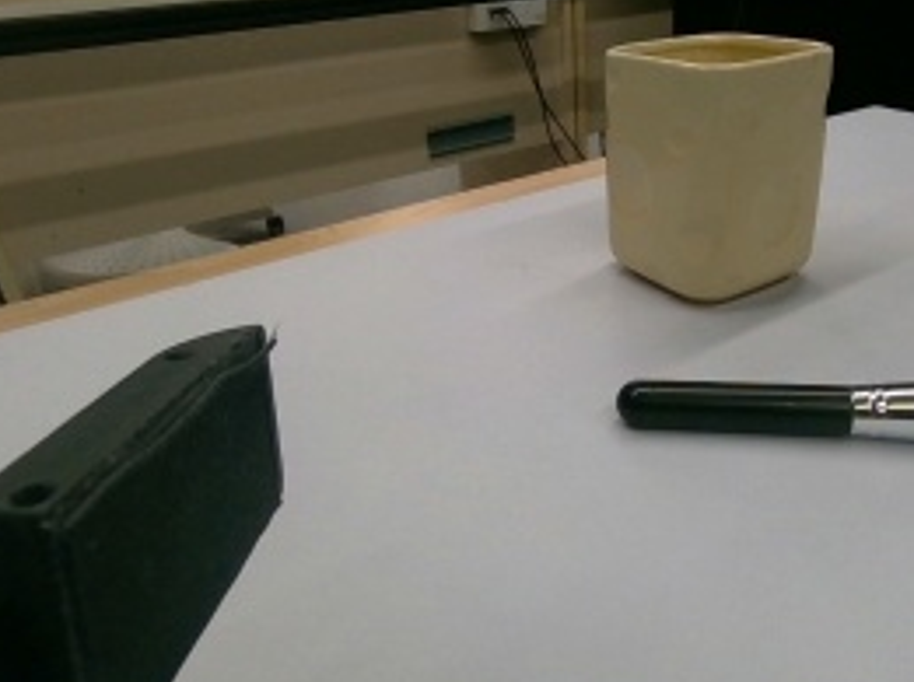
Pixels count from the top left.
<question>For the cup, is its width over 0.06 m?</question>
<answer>yes</answer>
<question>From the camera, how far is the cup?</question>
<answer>0.318 m</answer>
